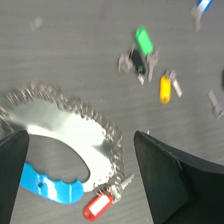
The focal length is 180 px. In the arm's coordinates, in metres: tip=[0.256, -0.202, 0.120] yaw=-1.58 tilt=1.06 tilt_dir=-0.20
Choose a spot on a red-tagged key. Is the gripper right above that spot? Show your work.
Red-tagged key: at (98, 206)
Going straight down, the gripper lands at: (56, 138)
Offset right in the picture ≈ 0.058 m
Offset up in the picture ≈ -0.093 m
Picture right, in the arm's axes = (cos(yaw), sin(yaw)) = (cos(-1.58), sin(-1.58)) = (-0.009, -1.000)
Picture up, in the arm's axes = (-sin(yaw), cos(yaw)) = (1.000, -0.009)
Move = offset right * picture right + offset up * picture up = 0.058 * (-0.009, -1.000) + (-0.093) * (1.000, -0.009) = (-0.094, -0.057) m
Goal = tip + move = (0.256, -0.202) + (-0.094, -0.057) = (0.162, -0.259) m
Length of the move = sqrt((-0.094)^2 + (-0.057)^2) = 0.110 m
Lined up (within 0.02 m)? 0.110 >= 0.02, so no
